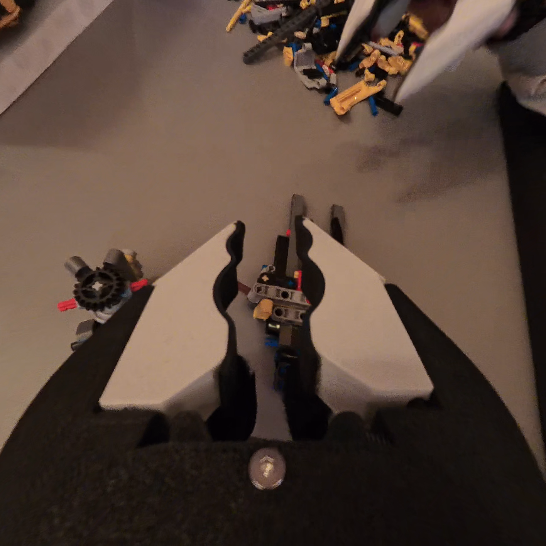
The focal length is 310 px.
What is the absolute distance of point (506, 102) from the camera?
346mm

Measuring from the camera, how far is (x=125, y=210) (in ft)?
0.717

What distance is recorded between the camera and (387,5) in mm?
170

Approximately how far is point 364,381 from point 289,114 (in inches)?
10.95

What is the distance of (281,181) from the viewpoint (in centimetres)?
25.4

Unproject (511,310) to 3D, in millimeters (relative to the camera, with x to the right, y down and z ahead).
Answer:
(191, 28, 250)

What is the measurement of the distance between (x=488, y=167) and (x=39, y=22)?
16.65 inches

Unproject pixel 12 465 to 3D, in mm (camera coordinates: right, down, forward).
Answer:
(-44, 32, 56)

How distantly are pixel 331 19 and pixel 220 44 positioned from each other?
4.68 inches

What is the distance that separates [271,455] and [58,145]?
0.267 metres

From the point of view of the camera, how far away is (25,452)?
5.8 cm

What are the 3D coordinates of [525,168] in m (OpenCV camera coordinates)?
(0.251, -0.106, 0.300)

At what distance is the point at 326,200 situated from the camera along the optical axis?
25.6 cm

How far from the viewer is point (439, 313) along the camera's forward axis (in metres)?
0.237

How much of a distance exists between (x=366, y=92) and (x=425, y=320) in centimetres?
30.6

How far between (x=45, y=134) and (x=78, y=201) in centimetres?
6.7

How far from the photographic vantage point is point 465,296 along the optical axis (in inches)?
9.70

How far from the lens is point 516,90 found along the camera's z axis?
28.9cm
